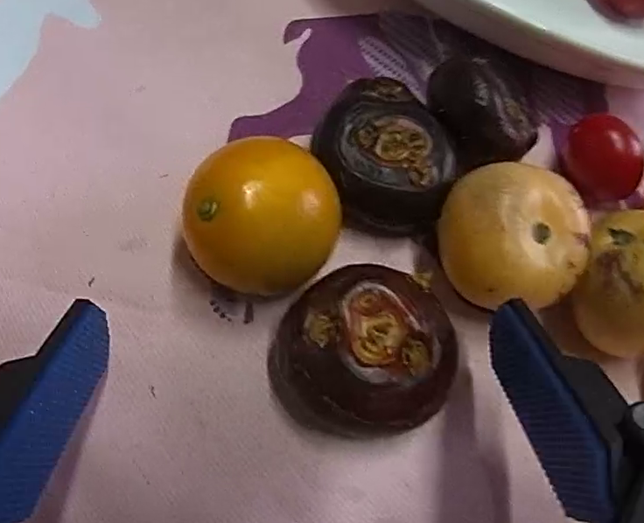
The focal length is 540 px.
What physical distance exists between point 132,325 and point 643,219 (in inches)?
5.39

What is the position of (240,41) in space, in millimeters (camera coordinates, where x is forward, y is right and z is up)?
(180, -29, 78)

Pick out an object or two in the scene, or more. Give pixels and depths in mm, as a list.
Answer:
- yellow-orange fruit [262, 213]: 112 mm
- white plate [569, 62]: 169 mm

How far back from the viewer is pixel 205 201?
0.11m

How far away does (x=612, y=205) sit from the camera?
16.8 cm

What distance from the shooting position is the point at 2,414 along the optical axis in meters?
0.07

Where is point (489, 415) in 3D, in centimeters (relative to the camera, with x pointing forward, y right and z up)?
(13.1, 4.3, -4.1)

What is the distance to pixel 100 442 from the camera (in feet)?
0.37

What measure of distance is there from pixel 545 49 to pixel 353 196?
9.1cm

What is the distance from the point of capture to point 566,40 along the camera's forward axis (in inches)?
6.04

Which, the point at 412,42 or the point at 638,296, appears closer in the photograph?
the point at 638,296

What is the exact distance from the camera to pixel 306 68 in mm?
178

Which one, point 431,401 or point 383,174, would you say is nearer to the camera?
point 431,401

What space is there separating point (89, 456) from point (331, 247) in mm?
76

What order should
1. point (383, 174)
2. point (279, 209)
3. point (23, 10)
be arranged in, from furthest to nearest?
point (23, 10) → point (383, 174) → point (279, 209)

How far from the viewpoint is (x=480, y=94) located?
0.14 metres

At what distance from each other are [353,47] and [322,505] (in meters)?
0.15

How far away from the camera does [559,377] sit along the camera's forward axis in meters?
0.09
